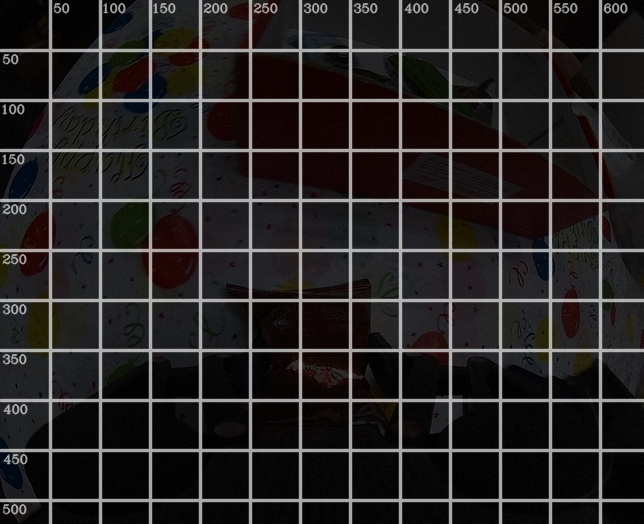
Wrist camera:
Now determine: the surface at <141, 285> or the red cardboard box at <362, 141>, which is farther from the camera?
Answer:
The surface at <141, 285>
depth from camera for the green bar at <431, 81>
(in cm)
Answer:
19.6 cm
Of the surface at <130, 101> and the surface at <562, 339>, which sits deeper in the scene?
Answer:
The surface at <562, 339>
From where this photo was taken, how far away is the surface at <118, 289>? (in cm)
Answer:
16.9 cm
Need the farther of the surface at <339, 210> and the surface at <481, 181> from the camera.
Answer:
The surface at <339, 210>
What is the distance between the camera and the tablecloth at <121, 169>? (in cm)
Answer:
18.6 cm
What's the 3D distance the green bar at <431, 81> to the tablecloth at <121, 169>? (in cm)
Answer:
25.3 cm
